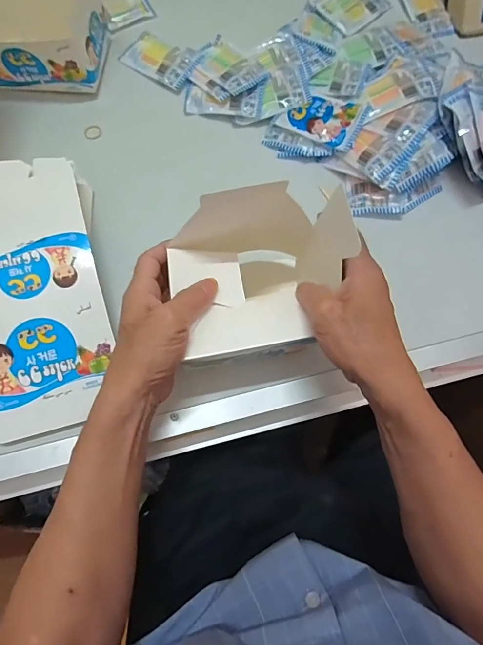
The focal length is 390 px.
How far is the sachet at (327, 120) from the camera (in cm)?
46.4
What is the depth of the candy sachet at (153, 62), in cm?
50.5
